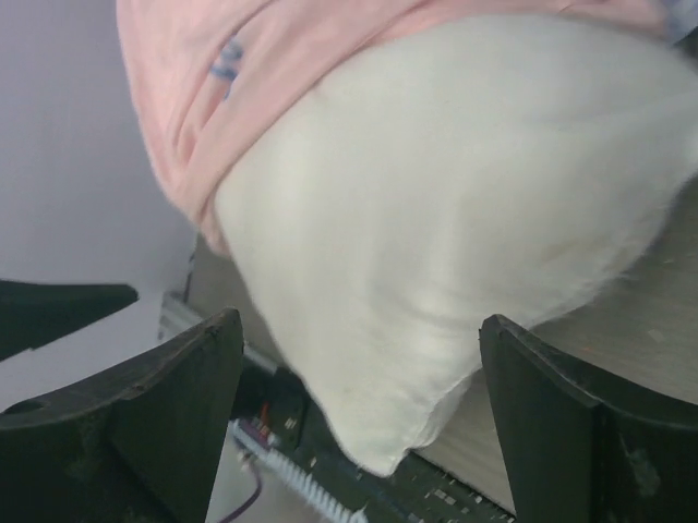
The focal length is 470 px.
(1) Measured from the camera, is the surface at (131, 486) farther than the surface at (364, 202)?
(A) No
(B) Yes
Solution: (A)
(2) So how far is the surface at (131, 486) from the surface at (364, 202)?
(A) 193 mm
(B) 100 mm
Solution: (A)
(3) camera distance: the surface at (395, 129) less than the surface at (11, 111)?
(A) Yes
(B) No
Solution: (A)
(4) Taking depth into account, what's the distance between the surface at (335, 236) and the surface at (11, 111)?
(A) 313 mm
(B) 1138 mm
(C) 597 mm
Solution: (C)
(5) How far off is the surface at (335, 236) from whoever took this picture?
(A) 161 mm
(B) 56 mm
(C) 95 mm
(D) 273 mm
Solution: (D)
